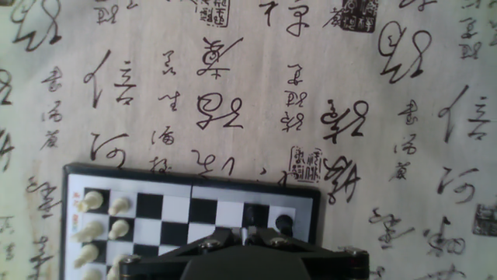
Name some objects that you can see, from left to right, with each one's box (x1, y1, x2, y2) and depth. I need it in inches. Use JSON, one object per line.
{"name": "black and white chessboard", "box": [61, 164, 320, 279], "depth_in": 11.8}
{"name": "white chess piece", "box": [71, 221, 103, 243], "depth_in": 11.6}
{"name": "white chess piece", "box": [74, 243, 99, 268], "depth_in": 11.7}
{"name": "white chess piece", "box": [77, 191, 103, 212], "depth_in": 11.5}
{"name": "white chess piece", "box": [108, 198, 130, 216], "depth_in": 11.6}
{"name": "white chess piece", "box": [109, 219, 130, 240], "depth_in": 11.7}
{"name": "black chess piece", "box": [276, 215, 294, 237], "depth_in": 11.7}

